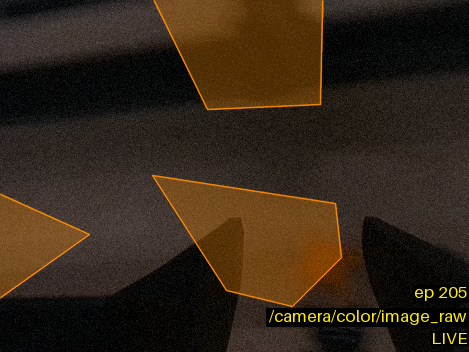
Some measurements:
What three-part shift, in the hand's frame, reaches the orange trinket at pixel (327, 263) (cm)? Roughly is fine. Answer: 1 cm to the right, then 2 cm down, then 1 cm forward
